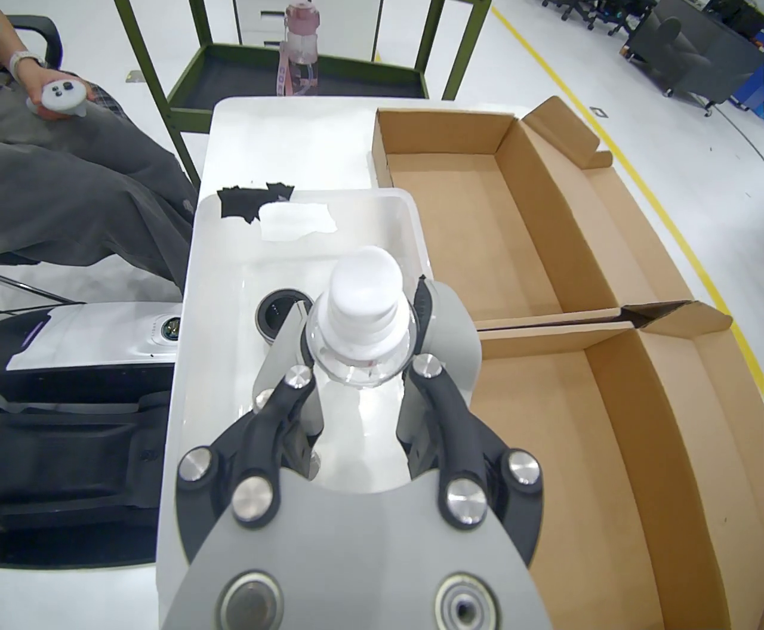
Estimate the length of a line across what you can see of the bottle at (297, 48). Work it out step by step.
Real size ≈ 7.7 cm
Edge pixels: (285, 48), (316, 48)
Apparent size = 316 − 285 = 31 px
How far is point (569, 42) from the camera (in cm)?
239.9
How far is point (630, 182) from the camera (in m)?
1.509
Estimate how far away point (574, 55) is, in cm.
227.2
